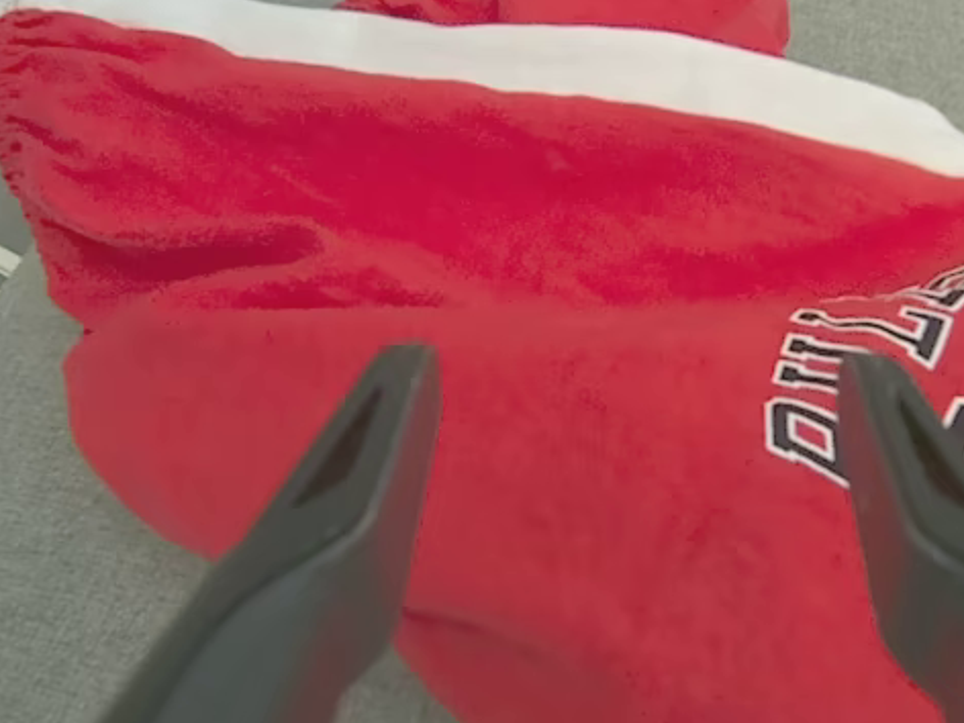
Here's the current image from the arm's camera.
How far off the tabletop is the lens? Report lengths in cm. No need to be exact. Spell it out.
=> Twenty-one centimetres
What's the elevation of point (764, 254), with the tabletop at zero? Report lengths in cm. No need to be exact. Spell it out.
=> Six centimetres
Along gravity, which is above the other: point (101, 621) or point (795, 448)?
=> Point (795, 448)
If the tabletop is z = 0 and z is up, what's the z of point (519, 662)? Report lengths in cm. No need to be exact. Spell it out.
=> Seven centimetres
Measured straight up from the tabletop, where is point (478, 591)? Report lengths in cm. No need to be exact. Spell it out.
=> Seven centimetres
